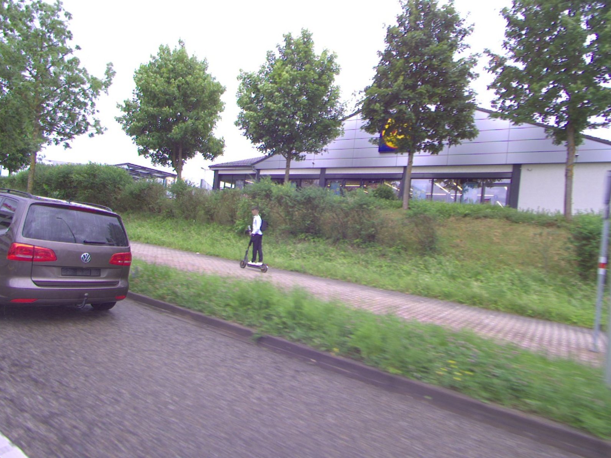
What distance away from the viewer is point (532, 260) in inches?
508

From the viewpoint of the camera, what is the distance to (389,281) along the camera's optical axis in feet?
38.6

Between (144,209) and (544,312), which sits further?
(144,209)

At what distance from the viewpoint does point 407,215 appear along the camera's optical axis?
16731 mm

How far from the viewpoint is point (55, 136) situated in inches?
562

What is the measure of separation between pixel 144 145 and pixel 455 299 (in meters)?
22.5

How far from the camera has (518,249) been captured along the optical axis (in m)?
13.5

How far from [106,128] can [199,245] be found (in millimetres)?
5655

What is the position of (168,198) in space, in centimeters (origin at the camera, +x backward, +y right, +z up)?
(-2320, -831, 176)

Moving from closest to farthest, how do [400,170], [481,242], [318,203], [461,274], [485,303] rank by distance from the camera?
[485,303]
[461,274]
[481,242]
[318,203]
[400,170]

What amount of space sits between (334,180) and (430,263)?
15.3 meters

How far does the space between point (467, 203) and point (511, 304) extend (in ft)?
33.4

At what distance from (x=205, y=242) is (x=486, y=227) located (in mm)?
12830

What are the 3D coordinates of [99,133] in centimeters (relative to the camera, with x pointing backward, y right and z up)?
(-1515, -808, 364)

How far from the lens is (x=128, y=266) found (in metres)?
5.01

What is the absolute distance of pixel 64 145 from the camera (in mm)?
14601

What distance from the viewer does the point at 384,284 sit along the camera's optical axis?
11.5 metres

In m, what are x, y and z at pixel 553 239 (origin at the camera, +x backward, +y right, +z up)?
(-13.89, 9.32, -0.39)

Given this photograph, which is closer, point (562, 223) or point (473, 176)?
point (562, 223)

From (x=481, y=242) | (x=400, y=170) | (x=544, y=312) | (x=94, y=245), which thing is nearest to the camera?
(x=94, y=245)

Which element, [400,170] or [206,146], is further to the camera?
[206,146]

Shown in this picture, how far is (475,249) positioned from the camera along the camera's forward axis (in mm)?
13830

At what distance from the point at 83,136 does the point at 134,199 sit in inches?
384
